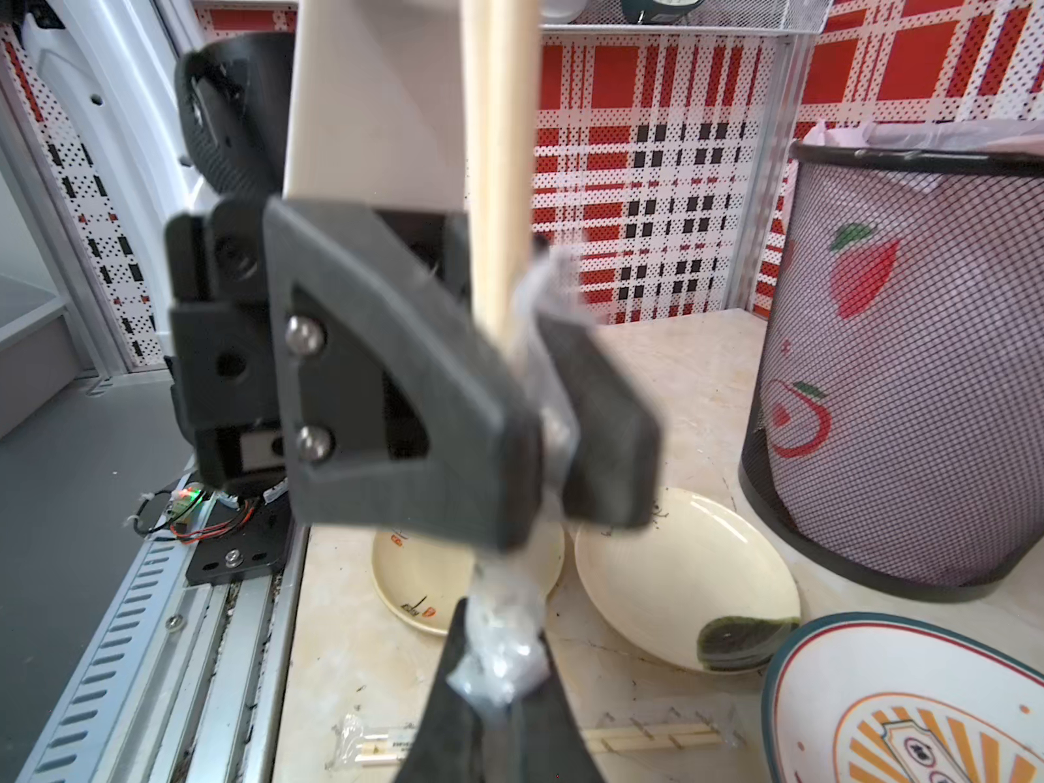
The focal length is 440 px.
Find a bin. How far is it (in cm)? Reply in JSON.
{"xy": [927, 442], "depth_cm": 27.1}
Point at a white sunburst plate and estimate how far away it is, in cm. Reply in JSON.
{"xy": [892, 703], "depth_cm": 25.6}
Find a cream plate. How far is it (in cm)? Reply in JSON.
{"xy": [688, 583], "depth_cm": 32.9}
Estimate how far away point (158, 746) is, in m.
0.246
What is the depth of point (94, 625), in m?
0.306
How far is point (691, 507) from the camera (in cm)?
37.8
